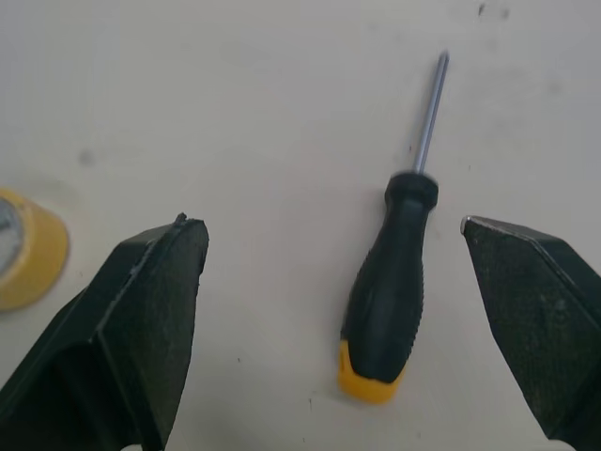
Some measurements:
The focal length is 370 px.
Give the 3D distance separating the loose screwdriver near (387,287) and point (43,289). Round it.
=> Around 13 cm.
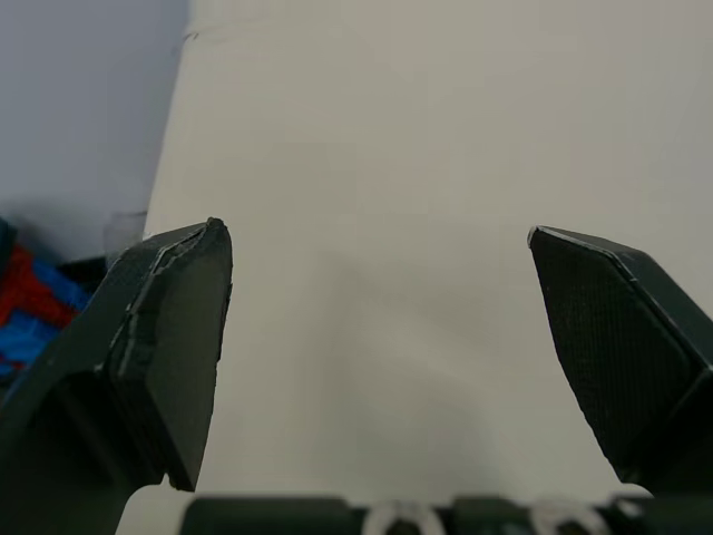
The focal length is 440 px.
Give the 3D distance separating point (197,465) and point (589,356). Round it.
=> Around 7 cm.
